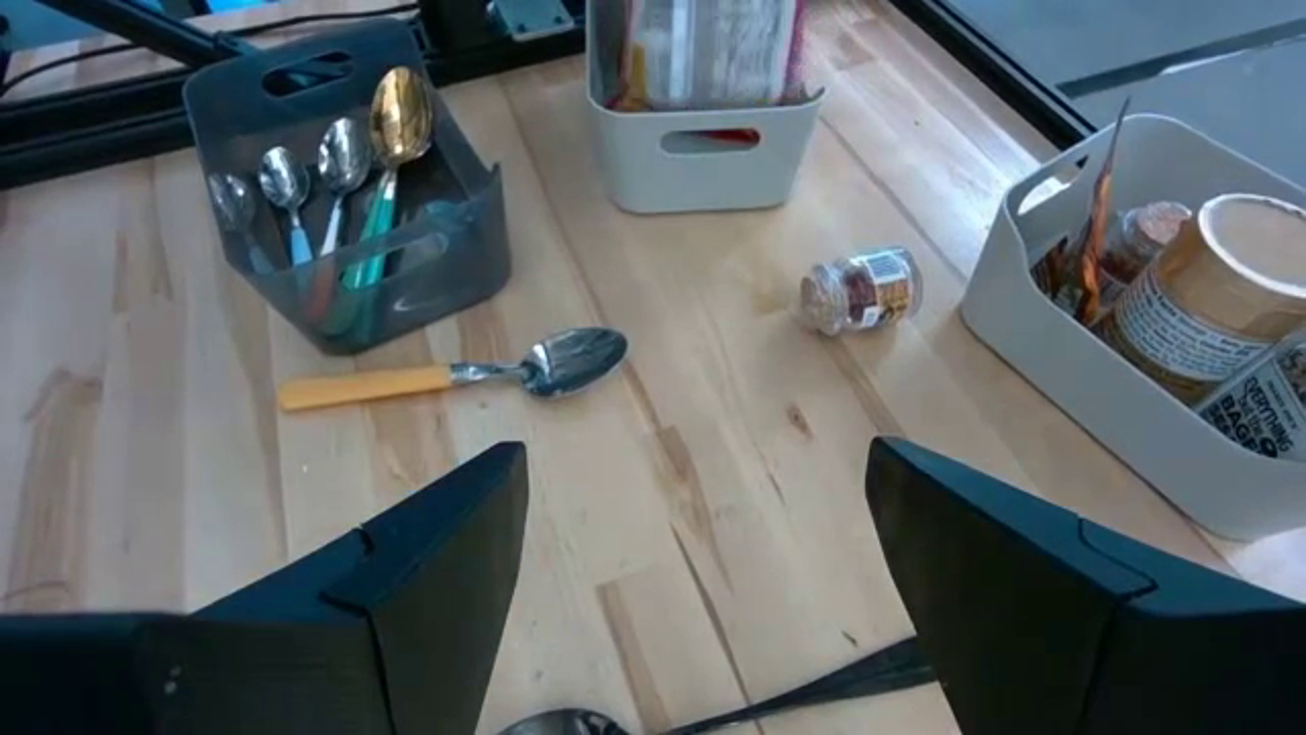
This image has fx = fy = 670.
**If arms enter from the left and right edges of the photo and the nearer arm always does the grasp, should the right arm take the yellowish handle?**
no

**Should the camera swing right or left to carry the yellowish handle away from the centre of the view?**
right

